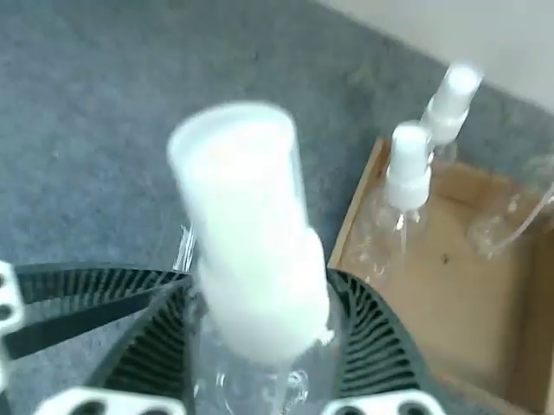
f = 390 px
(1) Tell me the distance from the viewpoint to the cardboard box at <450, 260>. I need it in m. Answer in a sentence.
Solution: From the viewpoint of this photo, the cardboard box at <450, 260> is 0.308 metres away.
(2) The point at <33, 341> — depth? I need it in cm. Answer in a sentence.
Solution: Along the camera's viewing axis, the point at <33, 341> is 12.3 centimetres out.
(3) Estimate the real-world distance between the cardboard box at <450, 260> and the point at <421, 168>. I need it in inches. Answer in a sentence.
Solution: The distance of the cardboard box at <450, 260> from the point at <421, 168> is about 5.8 inches.
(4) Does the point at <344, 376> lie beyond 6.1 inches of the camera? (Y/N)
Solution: N
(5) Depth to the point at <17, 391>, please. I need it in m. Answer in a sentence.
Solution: The depth of the point at <17, 391> is 0.264 metres.
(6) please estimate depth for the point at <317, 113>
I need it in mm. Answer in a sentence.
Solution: In camera coordinates, the point at <317, 113> has a depth of 379 millimetres.
